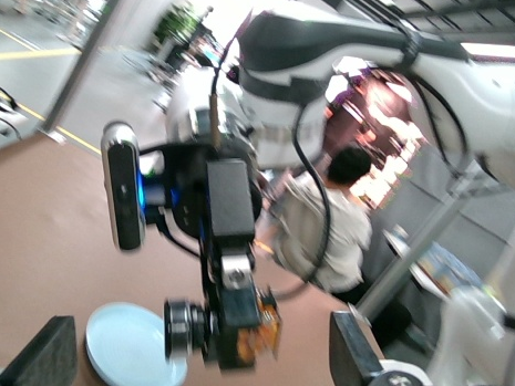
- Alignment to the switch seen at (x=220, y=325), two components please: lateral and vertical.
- 1 mm right; 77 mm down.
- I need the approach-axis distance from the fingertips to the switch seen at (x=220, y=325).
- 155 mm.
